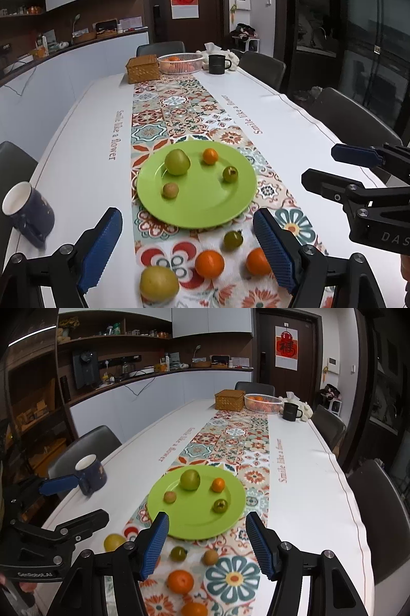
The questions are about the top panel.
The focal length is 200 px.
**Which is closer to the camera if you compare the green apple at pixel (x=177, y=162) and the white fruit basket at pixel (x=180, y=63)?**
the green apple

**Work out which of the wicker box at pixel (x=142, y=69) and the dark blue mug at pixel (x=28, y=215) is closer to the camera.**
the dark blue mug

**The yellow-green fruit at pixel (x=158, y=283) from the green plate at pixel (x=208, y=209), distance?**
15.2 centimeters

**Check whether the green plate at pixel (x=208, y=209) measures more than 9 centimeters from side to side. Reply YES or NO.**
YES

